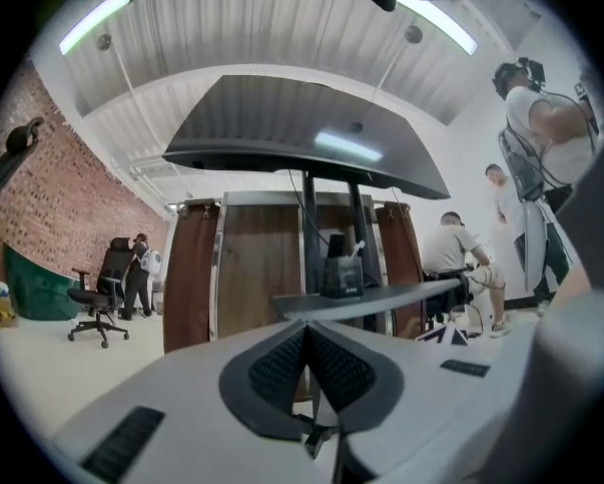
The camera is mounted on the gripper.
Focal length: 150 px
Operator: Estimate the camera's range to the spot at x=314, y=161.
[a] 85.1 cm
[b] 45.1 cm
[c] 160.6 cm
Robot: [b]
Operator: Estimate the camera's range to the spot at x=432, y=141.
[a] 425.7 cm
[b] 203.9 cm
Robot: [b]
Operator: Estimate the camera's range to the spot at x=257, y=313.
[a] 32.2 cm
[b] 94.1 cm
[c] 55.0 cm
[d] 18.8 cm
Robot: [c]
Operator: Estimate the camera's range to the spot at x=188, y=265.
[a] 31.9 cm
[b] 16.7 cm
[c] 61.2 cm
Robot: [c]
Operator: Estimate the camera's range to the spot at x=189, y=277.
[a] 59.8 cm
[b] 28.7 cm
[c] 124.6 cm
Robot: [a]
